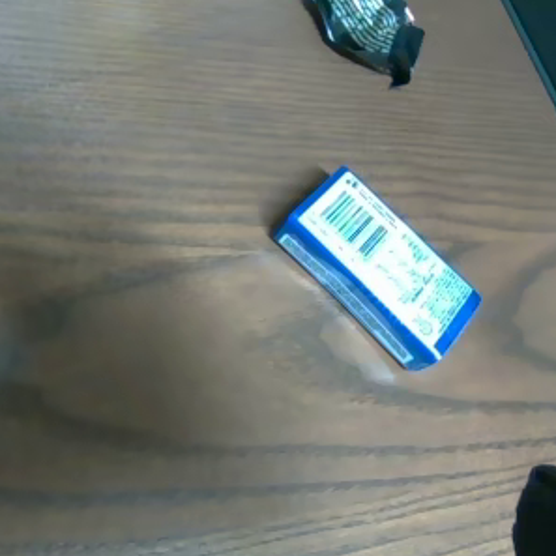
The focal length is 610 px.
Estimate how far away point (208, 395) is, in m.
0.21
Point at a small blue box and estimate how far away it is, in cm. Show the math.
Position in the image: (343, 234)
Edge pixels: (308, 199), (453, 342)
Size in the image = √((453 − 308)² + (342 − 199)²) = 204 px
Actual size ≈ 7.5 cm
Depth = focal length × actual size / size in the image = 610 × 7.5 / 204 = 22.4 cm
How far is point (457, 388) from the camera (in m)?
0.24
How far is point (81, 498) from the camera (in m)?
0.18
